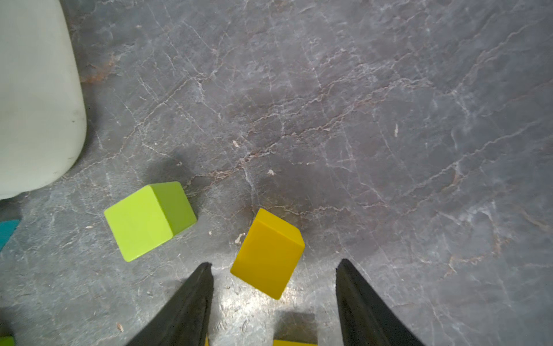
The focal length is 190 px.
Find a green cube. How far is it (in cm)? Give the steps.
Pixel: (149, 220)
Opposite edges: (135, 192), (164, 242)
Span in the image = sqrt((164 - 135)^2 + (242 - 192)^2) = 58 px
Real span ≈ 3.0 cm
Depth = focal length * real span / span in the image = 190 * 3.0 / 58 = 9.8 cm
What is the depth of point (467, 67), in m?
0.129
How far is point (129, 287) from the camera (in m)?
0.135
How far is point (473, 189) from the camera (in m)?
0.127
